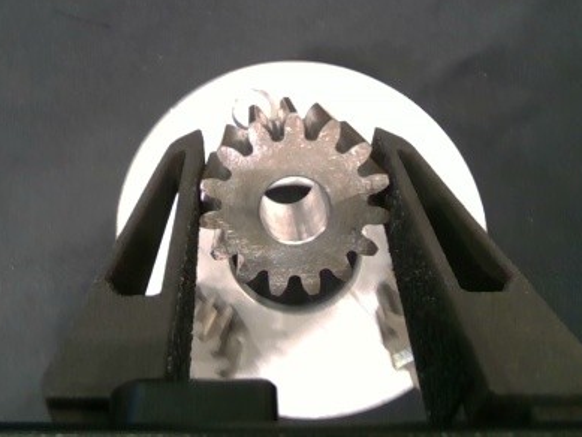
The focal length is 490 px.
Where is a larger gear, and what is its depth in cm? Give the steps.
Location: (289, 237)
Edge pixels: (235, 259), (355, 132)
Size in pixels = √((355 - 235)² + (259 - 132)²) = 175 px
Real size ≈ 3.9 cm
Distance from the camera = focal length · real size / size in pixels = 490 · 3.9 / 175 = 10.9 cm
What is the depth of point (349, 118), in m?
0.170
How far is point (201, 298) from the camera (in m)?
0.186
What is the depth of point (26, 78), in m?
0.200
